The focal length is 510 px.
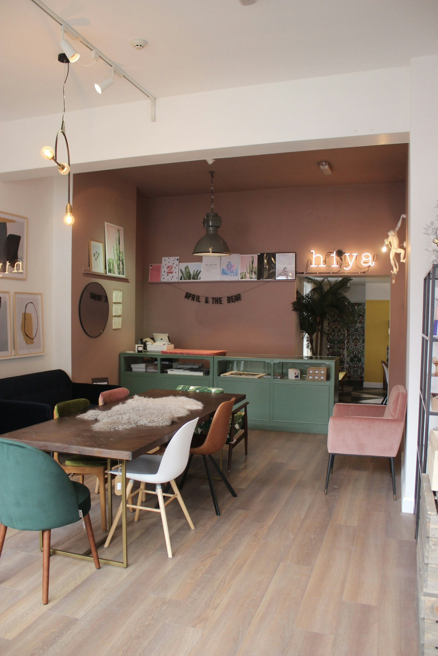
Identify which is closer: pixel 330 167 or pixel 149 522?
pixel 149 522

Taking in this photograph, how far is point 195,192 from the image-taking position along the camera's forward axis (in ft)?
26.2

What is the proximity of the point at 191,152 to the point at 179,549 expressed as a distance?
3.12 metres

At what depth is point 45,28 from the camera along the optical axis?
3.29m

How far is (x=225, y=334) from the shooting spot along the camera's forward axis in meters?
7.91

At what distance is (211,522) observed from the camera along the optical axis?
3781 mm

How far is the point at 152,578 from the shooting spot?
2973 millimetres

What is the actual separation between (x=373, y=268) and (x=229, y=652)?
590 centimetres

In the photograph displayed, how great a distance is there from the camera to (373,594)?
284cm

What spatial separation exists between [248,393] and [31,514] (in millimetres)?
4382

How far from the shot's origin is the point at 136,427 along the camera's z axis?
3529 millimetres

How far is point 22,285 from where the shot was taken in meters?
5.64

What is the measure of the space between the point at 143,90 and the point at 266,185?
359 centimetres

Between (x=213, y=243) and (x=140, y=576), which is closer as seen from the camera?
(x=140, y=576)

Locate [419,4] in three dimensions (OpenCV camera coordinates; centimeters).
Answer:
(117, -189, 295)

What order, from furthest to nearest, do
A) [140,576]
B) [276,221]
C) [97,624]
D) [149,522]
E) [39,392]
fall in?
[276,221] → [39,392] → [149,522] → [140,576] → [97,624]

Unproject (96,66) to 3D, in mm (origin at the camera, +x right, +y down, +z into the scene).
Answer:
(-926, -1977, 3812)

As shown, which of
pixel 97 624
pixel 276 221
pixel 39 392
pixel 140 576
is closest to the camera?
pixel 97 624

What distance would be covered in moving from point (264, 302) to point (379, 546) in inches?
184

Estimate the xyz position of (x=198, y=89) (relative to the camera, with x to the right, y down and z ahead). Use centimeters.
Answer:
(-17, -198, 419)

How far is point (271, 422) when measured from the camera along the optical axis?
22.1ft

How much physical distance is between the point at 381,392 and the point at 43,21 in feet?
32.3

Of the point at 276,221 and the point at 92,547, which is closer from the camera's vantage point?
the point at 92,547
